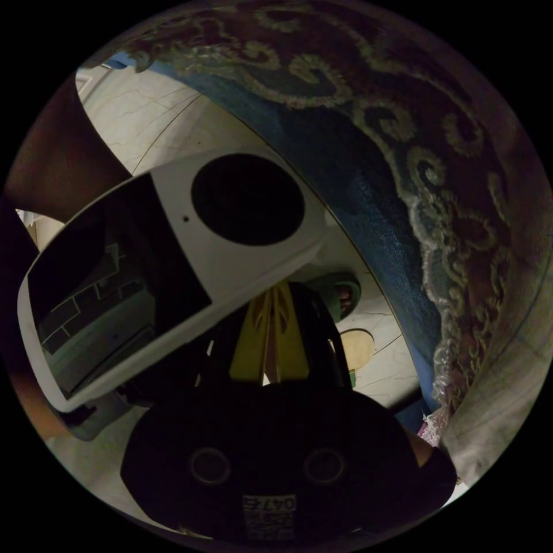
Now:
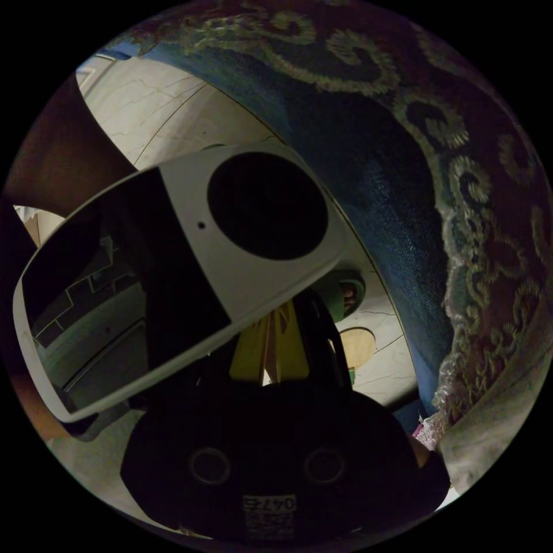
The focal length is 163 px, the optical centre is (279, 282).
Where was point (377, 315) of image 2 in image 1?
[374, 316]
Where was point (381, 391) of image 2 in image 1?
[383, 393]
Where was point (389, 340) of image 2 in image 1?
[388, 340]
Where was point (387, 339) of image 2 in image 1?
[386, 339]
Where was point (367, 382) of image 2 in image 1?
[369, 383]
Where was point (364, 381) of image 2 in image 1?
[366, 382]
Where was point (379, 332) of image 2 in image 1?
[378, 333]
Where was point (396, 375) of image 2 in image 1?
[397, 375]
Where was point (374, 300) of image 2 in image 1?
[370, 302]
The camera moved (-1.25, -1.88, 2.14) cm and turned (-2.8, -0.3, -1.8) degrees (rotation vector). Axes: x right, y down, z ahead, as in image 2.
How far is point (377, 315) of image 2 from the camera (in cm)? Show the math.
Match in image 1: (374, 316)
Lens distortion: too large to triangulate
Estimated depth ≈ 91.5 cm
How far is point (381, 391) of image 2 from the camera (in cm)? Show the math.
Match in image 1: (383, 393)
Lens distortion: too large to triangulate
Estimated depth ≈ 108.8 cm
